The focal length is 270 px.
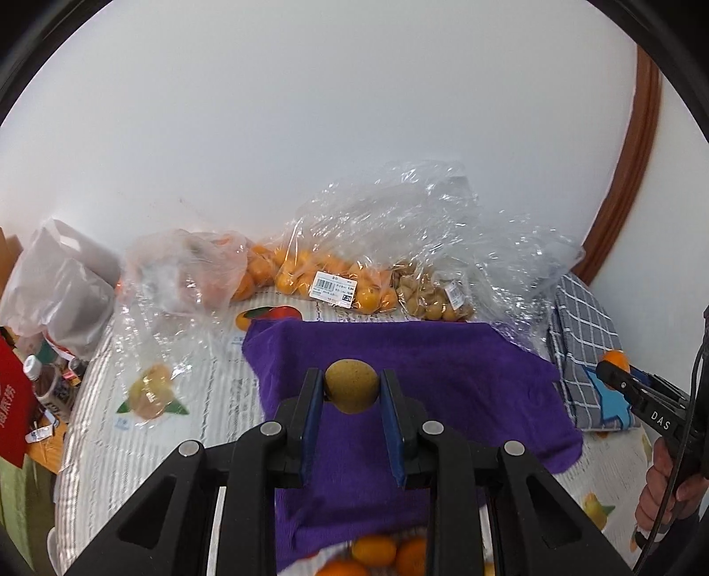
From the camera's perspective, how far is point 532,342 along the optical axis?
311 millimetres

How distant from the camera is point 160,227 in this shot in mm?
353

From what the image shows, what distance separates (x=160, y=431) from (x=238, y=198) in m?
0.32

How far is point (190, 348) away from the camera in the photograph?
0.841ft

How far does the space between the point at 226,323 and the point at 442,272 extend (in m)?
0.29

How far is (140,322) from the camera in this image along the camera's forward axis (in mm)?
225

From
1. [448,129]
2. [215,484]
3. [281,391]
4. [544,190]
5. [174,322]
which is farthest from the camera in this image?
[544,190]

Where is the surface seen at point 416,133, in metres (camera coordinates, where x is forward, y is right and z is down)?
(0.324, 0.095, -0.248)

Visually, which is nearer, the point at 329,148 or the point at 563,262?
the point at 563,262

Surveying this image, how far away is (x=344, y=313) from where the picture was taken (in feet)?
1.17

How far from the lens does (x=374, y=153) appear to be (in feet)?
1.11

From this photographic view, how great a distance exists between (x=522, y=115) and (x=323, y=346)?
47.7 cm

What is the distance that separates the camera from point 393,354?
31.2 centimetres

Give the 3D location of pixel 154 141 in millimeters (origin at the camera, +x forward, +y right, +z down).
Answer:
(262, -283, -240)

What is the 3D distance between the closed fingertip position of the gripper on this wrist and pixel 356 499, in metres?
0.14

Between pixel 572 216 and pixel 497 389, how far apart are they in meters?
0.47

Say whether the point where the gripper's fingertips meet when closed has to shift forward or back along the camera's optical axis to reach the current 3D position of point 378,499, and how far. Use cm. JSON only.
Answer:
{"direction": "forward", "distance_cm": 5.9}

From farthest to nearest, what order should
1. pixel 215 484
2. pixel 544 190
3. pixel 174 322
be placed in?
pixel 544 190 → pixel 174 322 → pixel 215 484

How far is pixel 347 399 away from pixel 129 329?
0.831 ft

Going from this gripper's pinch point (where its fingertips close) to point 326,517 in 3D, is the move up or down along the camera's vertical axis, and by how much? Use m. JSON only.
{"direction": "down", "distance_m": 0.133}

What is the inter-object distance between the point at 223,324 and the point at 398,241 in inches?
10.34

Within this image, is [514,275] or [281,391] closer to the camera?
[281,391]

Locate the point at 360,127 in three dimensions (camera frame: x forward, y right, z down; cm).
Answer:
(31.2, 1.3, -24.3)

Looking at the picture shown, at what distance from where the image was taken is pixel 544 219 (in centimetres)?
44.3

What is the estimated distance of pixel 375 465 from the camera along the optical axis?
214 millimetres

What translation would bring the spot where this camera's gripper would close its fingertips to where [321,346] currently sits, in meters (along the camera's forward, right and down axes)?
(0.157, -0.030, 0.007)

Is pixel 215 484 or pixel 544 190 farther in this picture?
pixel 544 190
